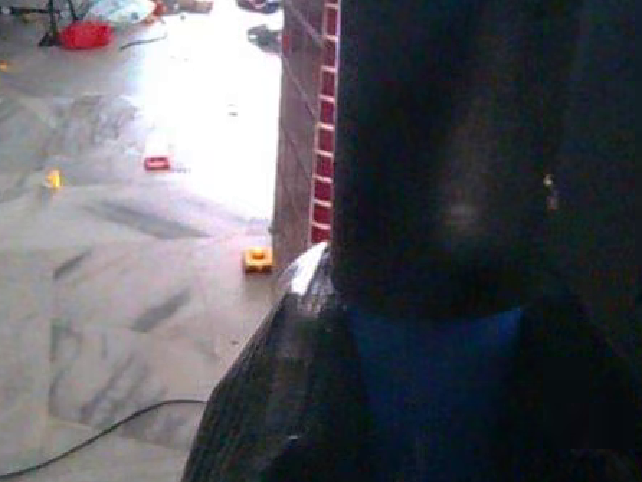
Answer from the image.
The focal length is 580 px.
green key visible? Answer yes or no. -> No
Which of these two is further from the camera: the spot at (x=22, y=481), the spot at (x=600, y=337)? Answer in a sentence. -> My answer is the spot at (x=22, y=481).
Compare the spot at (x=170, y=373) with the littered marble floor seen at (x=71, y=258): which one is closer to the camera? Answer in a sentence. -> The spot at (x=170, y=373) is nearer the lens.
